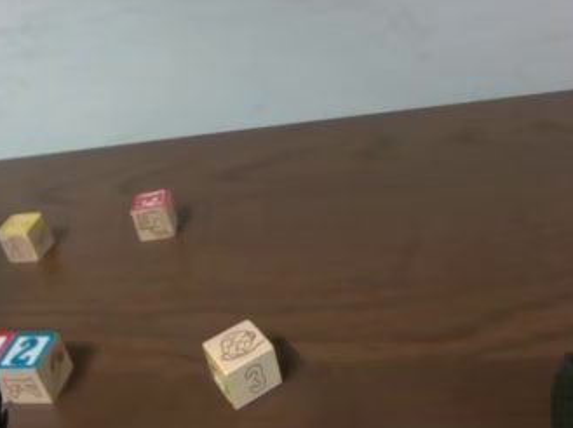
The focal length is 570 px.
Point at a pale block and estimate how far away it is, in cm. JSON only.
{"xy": [239, 350], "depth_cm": 30.3}
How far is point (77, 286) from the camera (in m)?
0.43
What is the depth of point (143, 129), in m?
0.67
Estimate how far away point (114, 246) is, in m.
0.47
